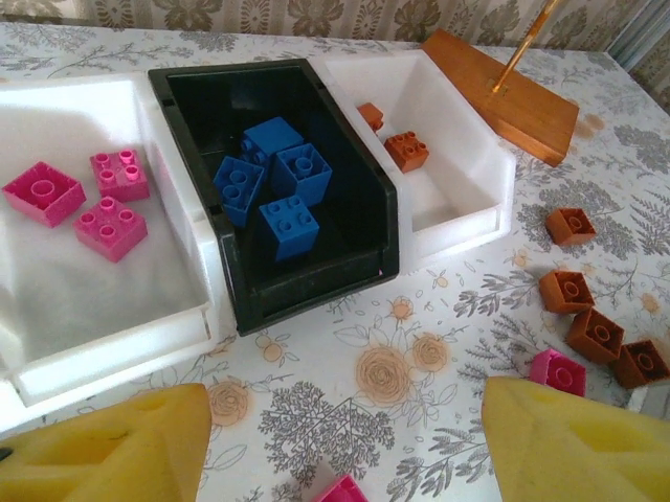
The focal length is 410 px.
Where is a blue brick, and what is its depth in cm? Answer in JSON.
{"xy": [289, 229], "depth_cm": 27.4}
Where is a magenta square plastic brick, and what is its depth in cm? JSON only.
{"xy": [45, 194], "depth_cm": 26.2}
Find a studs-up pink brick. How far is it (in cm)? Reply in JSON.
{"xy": [119, 172], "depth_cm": 29.0}
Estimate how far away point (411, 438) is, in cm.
26.5
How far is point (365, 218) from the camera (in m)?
0.294
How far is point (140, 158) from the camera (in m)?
0.303
